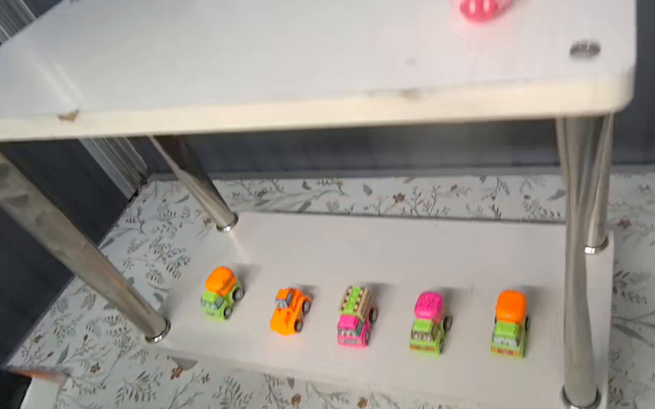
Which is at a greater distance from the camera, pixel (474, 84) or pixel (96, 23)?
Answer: pixel (96, 23)
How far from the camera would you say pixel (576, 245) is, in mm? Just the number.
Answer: 246
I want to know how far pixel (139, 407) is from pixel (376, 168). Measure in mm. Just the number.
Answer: 446
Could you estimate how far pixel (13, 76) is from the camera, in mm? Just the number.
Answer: 422
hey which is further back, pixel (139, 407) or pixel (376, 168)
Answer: pixel (376, 168)
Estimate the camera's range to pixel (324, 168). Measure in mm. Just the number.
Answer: 851
